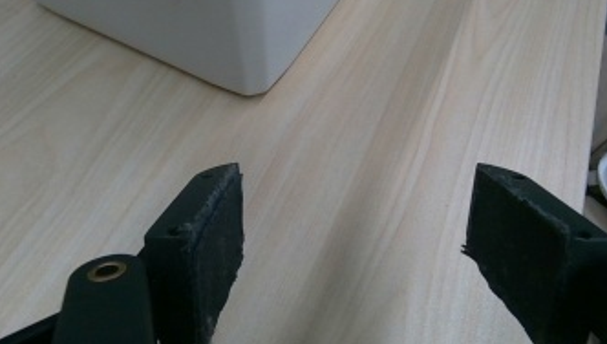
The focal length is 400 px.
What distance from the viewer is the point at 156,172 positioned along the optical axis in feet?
0.61

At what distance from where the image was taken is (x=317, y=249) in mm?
171

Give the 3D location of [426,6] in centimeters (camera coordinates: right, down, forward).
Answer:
(7.8, -10.4, 24.3)

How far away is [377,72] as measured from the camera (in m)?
0.22

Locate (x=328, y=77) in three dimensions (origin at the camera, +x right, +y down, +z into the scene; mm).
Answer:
(14, -51, 214)

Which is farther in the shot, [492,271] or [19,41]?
[19,41]

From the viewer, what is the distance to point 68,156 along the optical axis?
18.8cm

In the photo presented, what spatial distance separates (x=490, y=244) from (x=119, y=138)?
17.0 centimetres

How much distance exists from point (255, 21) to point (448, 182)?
114 mm

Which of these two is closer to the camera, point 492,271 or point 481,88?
point 492,271

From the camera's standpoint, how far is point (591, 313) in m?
0.07

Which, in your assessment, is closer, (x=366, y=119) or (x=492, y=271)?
(x=492, y=271)

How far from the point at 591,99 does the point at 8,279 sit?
0.30m

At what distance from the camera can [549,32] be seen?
0.781 feet

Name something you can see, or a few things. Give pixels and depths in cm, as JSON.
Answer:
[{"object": "box", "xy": [247, 39], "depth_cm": 16.4}]

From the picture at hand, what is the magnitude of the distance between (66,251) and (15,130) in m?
0.07

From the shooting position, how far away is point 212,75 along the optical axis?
19.6cm

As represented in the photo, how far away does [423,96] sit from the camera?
21.0 cm
